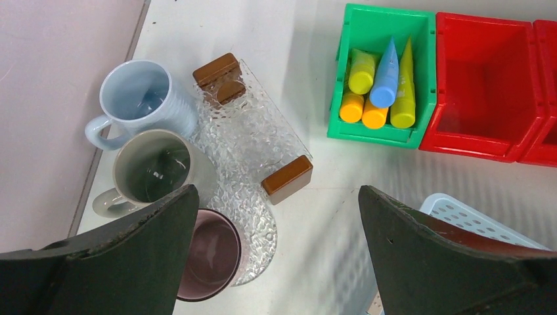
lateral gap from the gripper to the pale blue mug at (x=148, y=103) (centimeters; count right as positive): -19.4
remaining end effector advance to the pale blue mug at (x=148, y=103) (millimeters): 250
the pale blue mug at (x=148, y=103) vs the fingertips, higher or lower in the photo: higher
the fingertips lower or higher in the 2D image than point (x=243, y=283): higher
